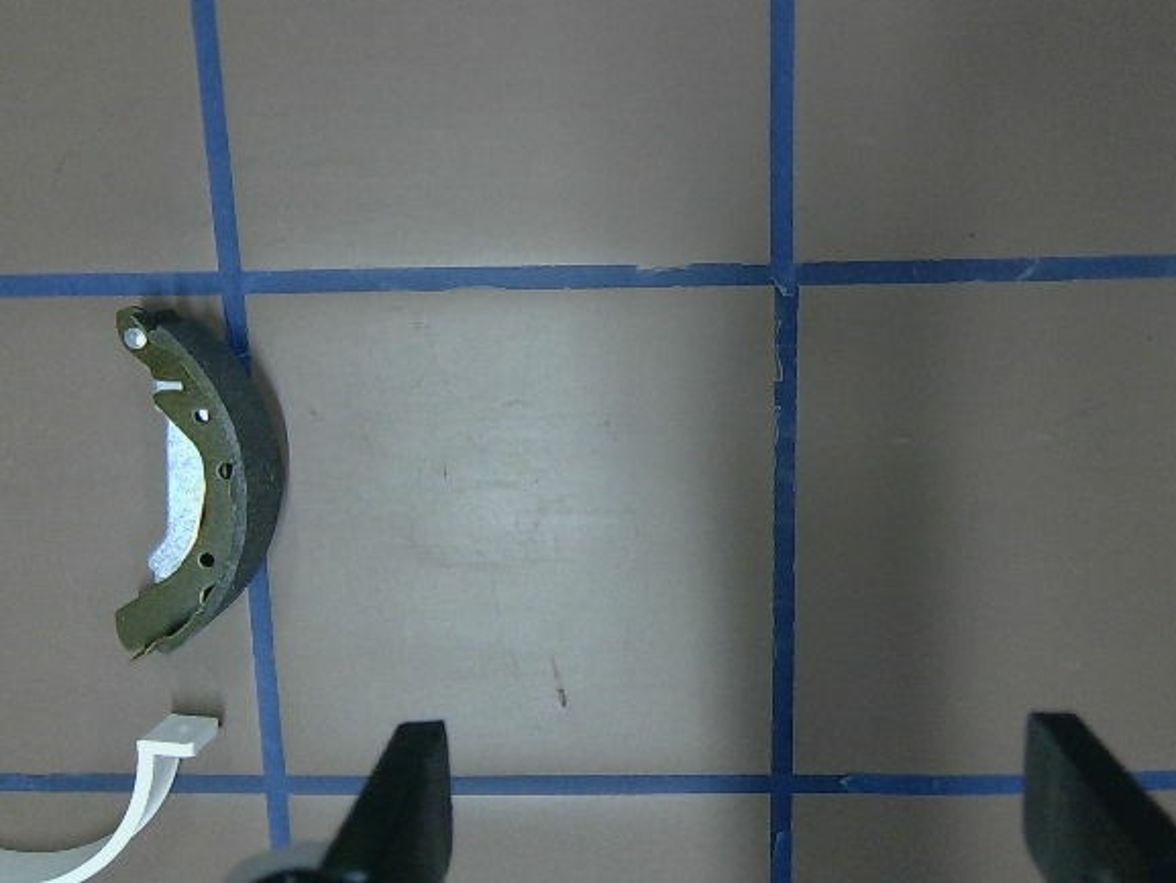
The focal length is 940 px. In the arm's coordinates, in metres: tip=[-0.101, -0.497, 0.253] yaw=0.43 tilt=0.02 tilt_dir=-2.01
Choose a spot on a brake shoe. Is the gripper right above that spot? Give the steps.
Brake shoe: at (239, 486)
Where the gripper would land: (699, 452)
Offset right in the picture ≈ -0.193 m
Offset up in the picture ≈ -0.006 m
Picture right, in the arm's axes = (cos(yaw), sin(yaw)) = (cos(0.43), sin(0.43)) = (0.909, 0.417)
Picture up, in the arm's axes = (-sin(yaw), cos(yaw)) = (-0.417, 0.909)
Move = offset right · picture right + offset up · picture up = -0.193 · (0.909, 0.417) + (-0.006) · (-0.417, 0.909) = (-0.173, -0.086) m
Target = tip + move = (-0.101, -0.497) + (-0.173, -0.086) = (-0.274, -0.583) m
Distance to move = √((-0.173)² + (-0.086)²) = 0.193 m
Lined up (within 0.02 m)? 0.193 ≥ 0.02, so no
